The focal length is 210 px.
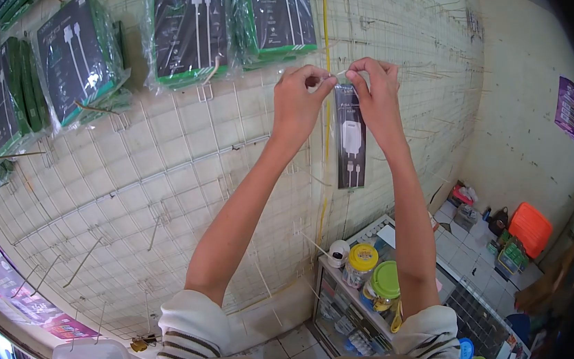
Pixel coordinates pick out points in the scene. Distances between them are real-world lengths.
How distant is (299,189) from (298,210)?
0.090 metres

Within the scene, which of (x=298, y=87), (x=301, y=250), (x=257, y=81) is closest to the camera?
(x=298, y=87)

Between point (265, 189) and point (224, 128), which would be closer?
point (265, 189)

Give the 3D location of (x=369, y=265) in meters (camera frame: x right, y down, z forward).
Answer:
(0.267, 0.274, 0.604)

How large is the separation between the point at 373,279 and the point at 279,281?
445mm

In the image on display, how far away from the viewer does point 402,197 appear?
0.255 meters

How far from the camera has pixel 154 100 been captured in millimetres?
311

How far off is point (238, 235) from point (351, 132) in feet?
0.686

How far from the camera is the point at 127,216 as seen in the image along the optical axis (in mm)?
374

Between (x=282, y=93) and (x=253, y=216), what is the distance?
5.91 inches

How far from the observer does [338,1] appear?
0.382 m

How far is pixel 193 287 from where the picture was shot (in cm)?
22.3

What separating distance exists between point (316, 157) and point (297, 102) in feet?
1.199

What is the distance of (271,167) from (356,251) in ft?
1.705

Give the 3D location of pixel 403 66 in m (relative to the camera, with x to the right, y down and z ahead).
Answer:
(0.431, -0.403, 0.604)

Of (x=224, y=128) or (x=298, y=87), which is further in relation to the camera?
(x=224, y=128)

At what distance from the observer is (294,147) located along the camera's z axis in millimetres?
236

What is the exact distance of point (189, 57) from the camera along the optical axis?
19.8cm

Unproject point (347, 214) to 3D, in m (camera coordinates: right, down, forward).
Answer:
(0.257, 0.148, 0.866)

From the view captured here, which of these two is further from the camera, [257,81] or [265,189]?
[257,81]

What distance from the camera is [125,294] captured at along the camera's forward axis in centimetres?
45.0

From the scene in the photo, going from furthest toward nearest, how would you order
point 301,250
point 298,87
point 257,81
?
point 301,250
point 257,81
point 298,87

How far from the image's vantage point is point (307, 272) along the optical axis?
2.973 feet
